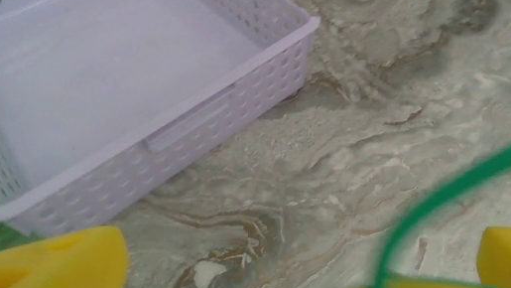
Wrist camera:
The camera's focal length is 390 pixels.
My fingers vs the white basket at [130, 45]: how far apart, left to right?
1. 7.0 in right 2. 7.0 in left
2. 7.0 in left
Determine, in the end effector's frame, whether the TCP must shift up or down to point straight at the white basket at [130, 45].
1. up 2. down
2. down
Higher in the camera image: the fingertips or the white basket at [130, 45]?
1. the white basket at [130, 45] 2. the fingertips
1. the white basket at [130, 45]
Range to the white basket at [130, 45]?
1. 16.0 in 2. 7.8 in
1. 16.0 in
